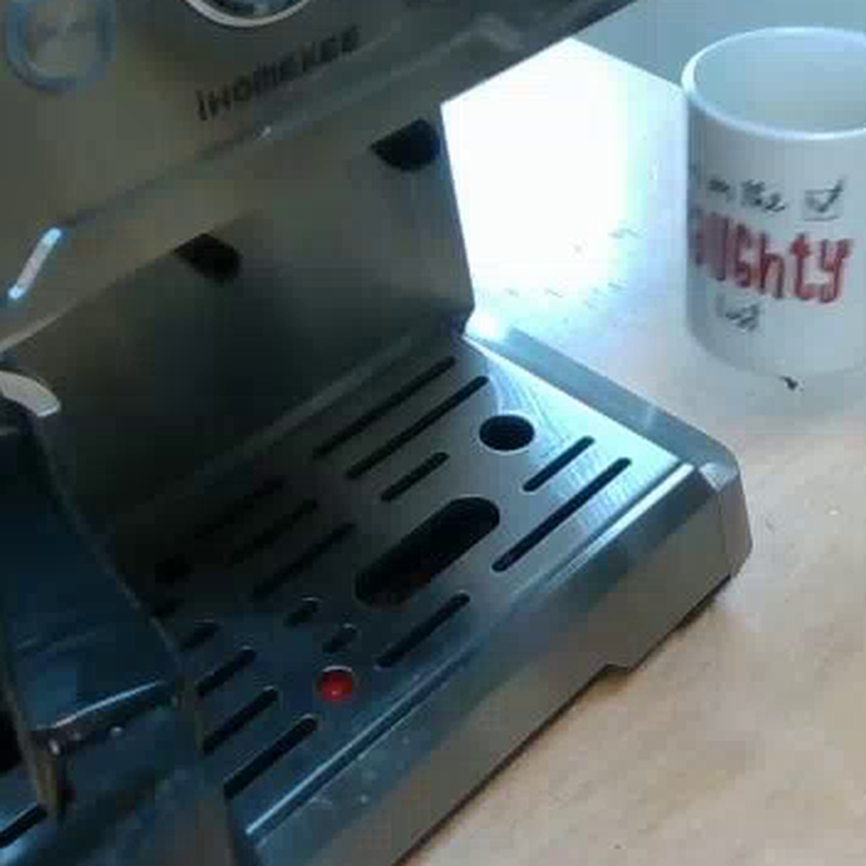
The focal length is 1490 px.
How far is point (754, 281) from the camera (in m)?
0.50
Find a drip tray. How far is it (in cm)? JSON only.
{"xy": [389, 586], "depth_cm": 44.9}
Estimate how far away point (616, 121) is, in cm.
74.9
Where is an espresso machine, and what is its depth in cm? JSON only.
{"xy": [237, 542], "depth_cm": 45.5}
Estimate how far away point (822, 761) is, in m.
0.48
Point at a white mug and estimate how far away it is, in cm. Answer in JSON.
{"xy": [810, 151], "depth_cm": 46.0}
